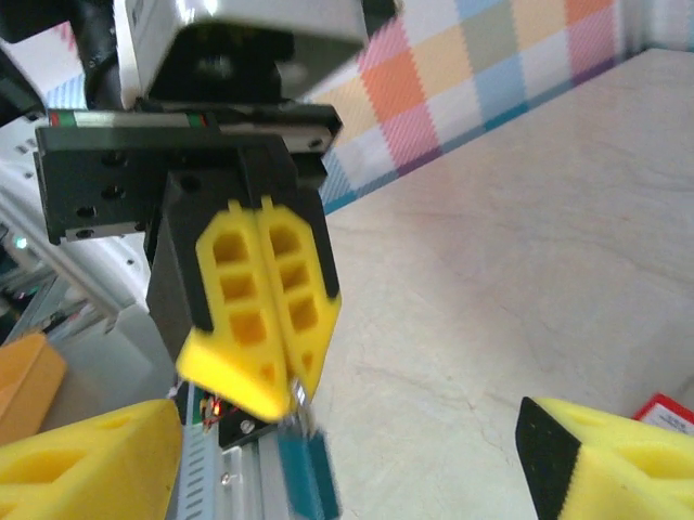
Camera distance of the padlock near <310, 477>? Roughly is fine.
Approximately 12 centimetres

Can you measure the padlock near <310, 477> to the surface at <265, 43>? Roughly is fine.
Approximately 11 centimetres

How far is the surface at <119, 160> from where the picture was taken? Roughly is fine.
Approximately 12 centimetres

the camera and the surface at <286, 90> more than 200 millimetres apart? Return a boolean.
False

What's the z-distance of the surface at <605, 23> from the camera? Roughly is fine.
Approximately 72 centimetres

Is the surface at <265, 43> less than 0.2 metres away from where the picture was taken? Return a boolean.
True

